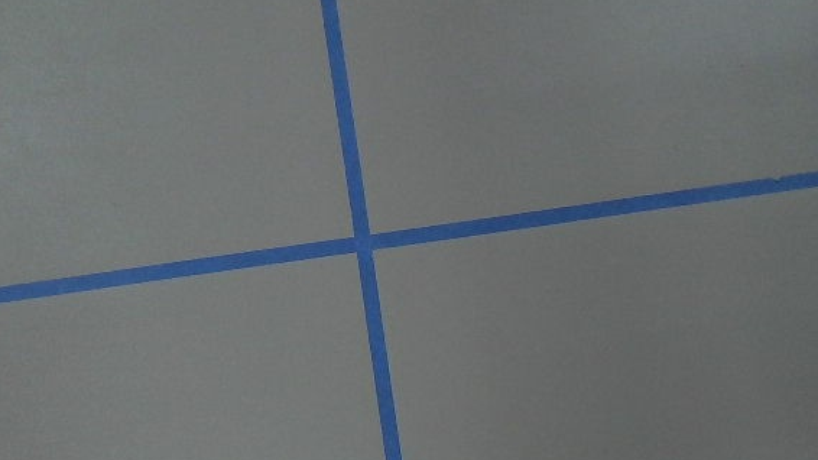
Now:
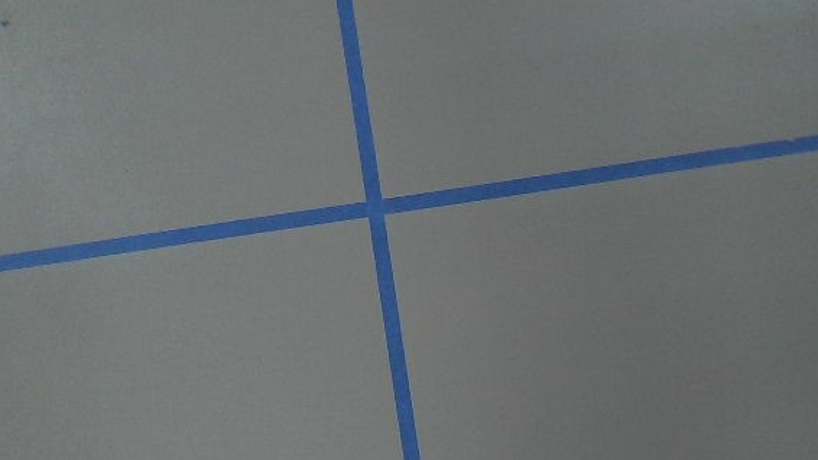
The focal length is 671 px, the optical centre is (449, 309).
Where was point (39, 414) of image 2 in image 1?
[25, 448]
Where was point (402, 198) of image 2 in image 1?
[390, 234]
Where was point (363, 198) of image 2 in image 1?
[351, 234]
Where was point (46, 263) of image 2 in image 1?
[34, 297]
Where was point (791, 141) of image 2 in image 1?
[778, 178]
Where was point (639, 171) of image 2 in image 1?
[627, 208]
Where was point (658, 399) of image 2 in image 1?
[645, 436]
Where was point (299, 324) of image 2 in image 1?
[287, 359]
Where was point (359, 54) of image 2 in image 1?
[348, 89]
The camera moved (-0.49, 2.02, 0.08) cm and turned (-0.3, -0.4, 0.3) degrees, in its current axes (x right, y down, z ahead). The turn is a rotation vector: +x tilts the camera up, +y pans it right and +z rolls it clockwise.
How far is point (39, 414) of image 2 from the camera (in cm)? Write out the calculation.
Match in image 1: (25, 448)
Lens distortion: small
With the camera's turn undone = (25, 448) rotated by (0.3, 0.4, -0.3) degrees = (33, 446)
Shift in y = 446 - 414 = 32 px
Pixels from centre = 446 - 309 = 137 px
Depth = (focal length * move down - pixels from centre * move ahead) / shift = (671 * 2.02 - 137 * 0.08) / 32 = (1355.42 - 10.96) / 32 = 1344.46 / 32 = 42.0 cm
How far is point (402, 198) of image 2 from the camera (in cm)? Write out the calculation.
Match in image 1: (390, 234)
Lens distortion: small
With the camera's turn undone = (390, 234) rotated by (0.3, 0.4, -0.3) degrees = (394, 231)
Shift in y = 231 - 198 = 33 px
Pixels from centre = 231 - 309 = -78 px
Depth = (focal length * move down - pixels from centre * move ahead) / shift = (671 * 2.02 - (-78) * 0.08) / 33 = (1355.42 - (-6.24)) / 33 = 1361.66 / 33 = 41.3 cm
